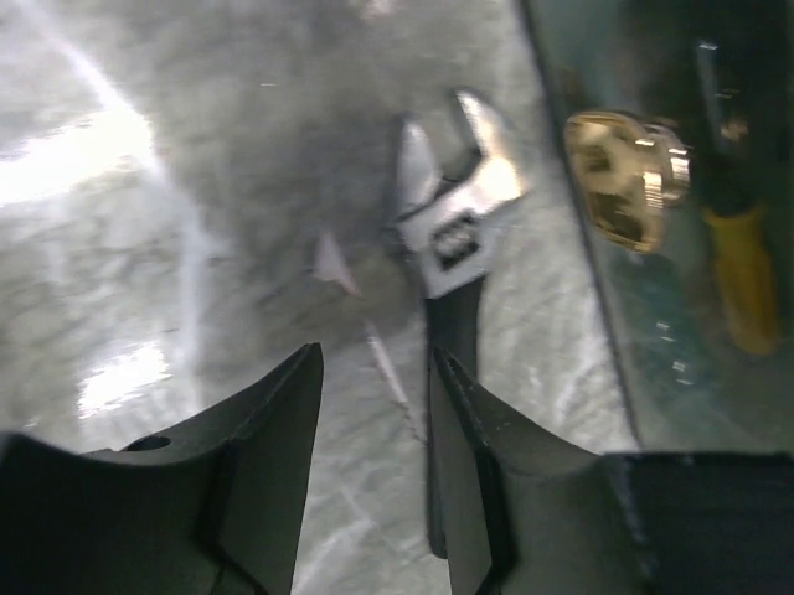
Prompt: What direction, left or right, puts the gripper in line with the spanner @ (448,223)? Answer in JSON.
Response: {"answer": "right"}

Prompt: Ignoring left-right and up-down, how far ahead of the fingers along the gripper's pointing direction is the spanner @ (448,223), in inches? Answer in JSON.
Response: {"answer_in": 1.7}

